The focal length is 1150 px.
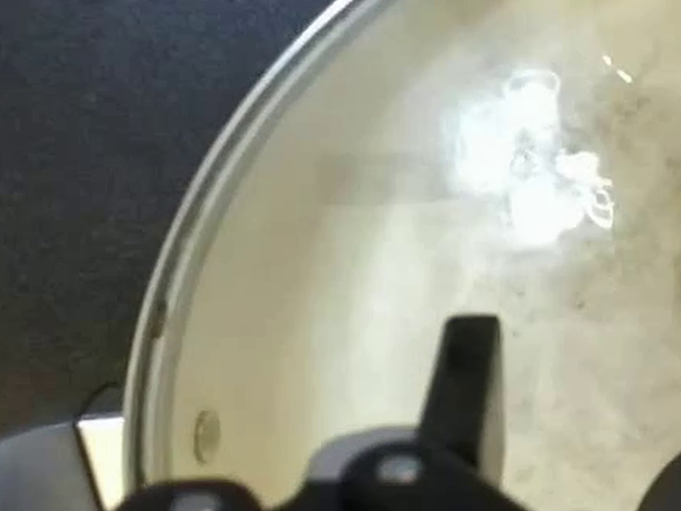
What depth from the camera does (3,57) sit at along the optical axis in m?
0.309

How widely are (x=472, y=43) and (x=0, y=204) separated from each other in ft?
0.439

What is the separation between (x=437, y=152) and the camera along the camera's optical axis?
281 millimetres

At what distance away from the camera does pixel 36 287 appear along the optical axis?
12.88 inches

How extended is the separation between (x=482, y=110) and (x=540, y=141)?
17 mm

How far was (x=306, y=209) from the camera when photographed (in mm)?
273

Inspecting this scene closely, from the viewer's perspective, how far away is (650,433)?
0.997ft

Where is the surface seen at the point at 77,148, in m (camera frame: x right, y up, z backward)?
(-0.064, 0.027, -0.313)

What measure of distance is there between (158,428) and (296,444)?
0.060m

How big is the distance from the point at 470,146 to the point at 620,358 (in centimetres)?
7.1

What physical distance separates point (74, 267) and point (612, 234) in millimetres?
141

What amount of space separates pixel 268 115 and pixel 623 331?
122mm

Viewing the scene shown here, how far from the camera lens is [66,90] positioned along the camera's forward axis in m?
0.309

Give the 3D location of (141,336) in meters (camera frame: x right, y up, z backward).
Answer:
(-0.037, -0.016, -0.236)

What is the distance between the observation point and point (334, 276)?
0.962 feet

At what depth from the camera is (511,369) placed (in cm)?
30.6

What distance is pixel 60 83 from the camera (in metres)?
0.309

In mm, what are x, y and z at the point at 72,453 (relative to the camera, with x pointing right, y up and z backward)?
(-56, -43, -268)
